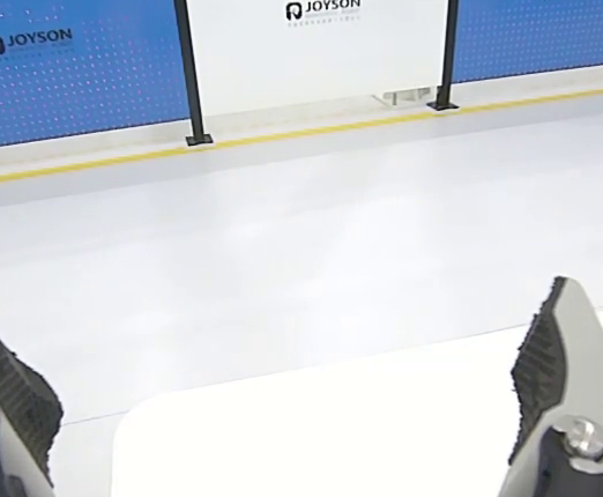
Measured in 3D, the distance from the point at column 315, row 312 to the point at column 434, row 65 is 6.3 ft.
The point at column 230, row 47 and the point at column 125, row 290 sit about 4.8 ft from each other.
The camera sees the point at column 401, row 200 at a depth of 7.3 ft.
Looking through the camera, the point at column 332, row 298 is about 5.6 ft away.
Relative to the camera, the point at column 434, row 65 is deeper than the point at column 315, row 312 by 4.5 ft.
